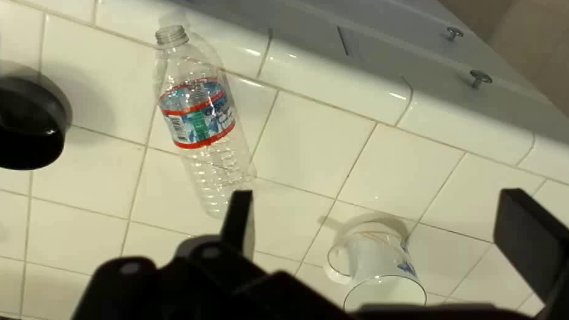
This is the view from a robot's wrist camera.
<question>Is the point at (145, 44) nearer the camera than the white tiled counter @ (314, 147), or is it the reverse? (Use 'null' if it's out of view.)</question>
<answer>point at (145, 44)</answer>
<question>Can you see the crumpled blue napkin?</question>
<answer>No.</answer>
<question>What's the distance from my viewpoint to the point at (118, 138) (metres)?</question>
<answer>0.488</answer>
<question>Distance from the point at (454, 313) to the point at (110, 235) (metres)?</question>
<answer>0.540</answer>
